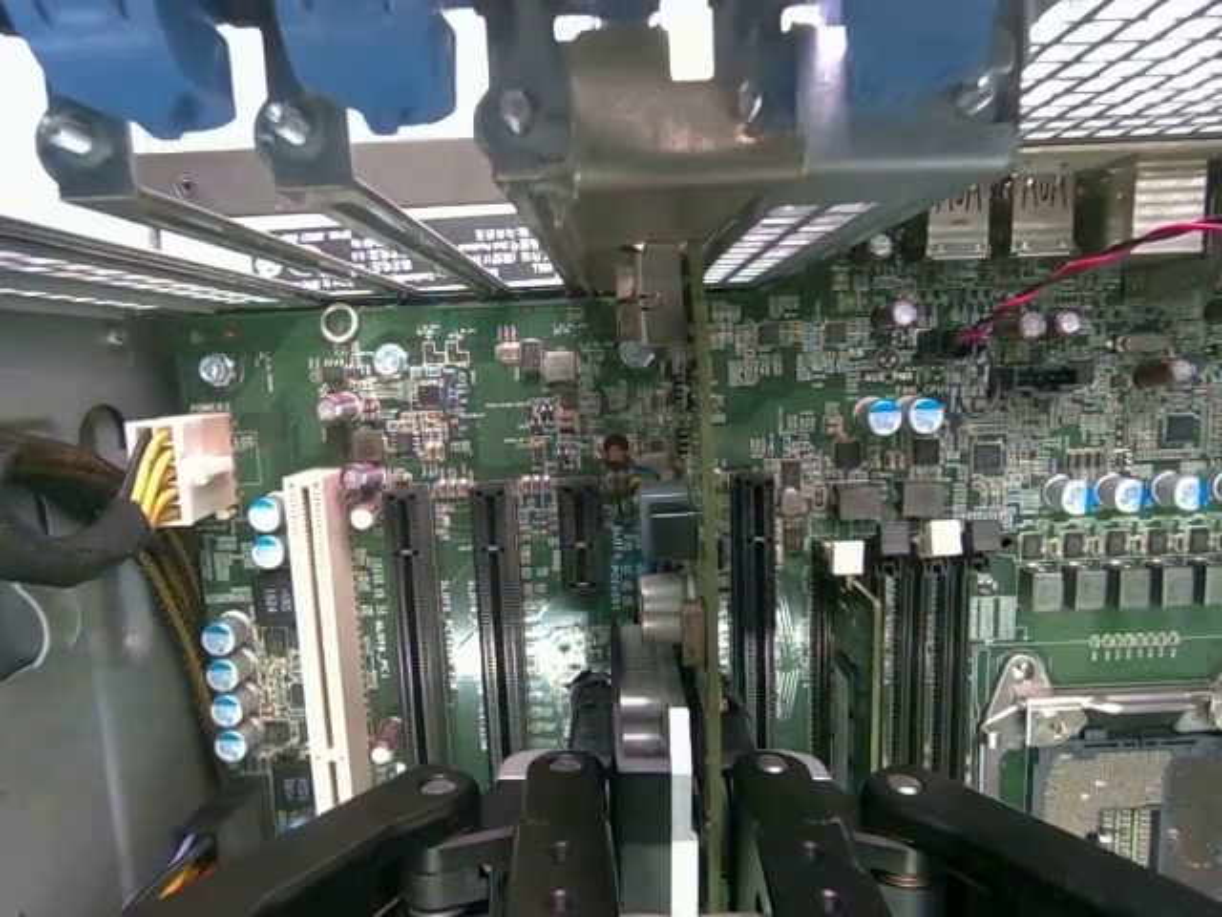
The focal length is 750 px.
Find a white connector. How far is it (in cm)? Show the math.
Location: (201, 438)
Edges: (176, 417), (187, 524)
Apparent size = √((187 − 176)² + (524 − 417)²) = 108 px
True size ≈ 2.3 cm
Distance = focal length × true size ÷ apparent size = 750 × 2.3 ÷ 108 = 16.0 cm
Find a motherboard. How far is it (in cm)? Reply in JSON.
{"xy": [969, 572], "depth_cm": 17.5}
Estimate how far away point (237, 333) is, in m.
0.176
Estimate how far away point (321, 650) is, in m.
0.175
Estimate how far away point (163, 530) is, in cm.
16.9
